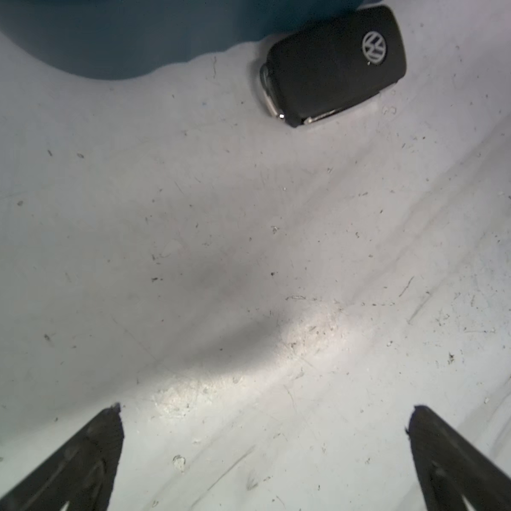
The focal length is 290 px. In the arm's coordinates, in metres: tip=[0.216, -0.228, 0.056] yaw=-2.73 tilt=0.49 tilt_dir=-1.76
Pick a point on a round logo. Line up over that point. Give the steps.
Round logo: at (374, 48)
Spot straight below the gripper: (227, 363)
Error right in the picture ≈ 0.060 m
Error up in the picture ≈ 0.131 m
Picture right, in the arm's axes = (cos(yaw), sin(yaw)) = (cos(-2.73), sin(-2.73)) = (-0.916, -0.400)
Picture up, in the arm's axes = (-sin(yaw), cos(yaw)) = (0.400, -0.916)
Move = error right × picture right + error up × picture up = 0.060 × (-0.916, -0.400) + 0.131 × (0.400, -0.916) = (-0.003, -0.144) m
Target = tip + move = (0.216, -0.228) + (-0.003, -0.144) = (0.213, -0.372) m
Length of the move = √((-0.003)² + (-0.144)²) = 0.144 m
Lined up before moving (within 0.02 m)? 0.144 ≥ 0.02, so no
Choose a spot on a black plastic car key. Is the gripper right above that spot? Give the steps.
Black plastic car key: at (332, 64)
Spot straight below the gripper: (227, 363)
Error right in the picture ≈ 0.041 m
Error up in the picture ≈ 0.122 m
Picture right, in the arm's axes = (cos(yaw), sin(yaw)) = (cos(-2.73), sin(-2.73)) = (-0.916, -0.400)
Picture up, in the arm's axes = (-sin(yaw), cos(yaw)) = (0.400, -0.916)
Move = error right × picture right + error up × picture up = 0.041 × (-0.916, -0.400) + 0.122 × (0.400, -0.916) = (0.011, -0.128) m
Target = tip + move = (0.216, -0.228) + (0.011, -0.128) = (0.227, -0.356) m
Length of the move = √(0.011² + (-0.128)²) = 0.128 m
Lined up (within 0.02 m)? 0.128 ≥ 0.02, so no
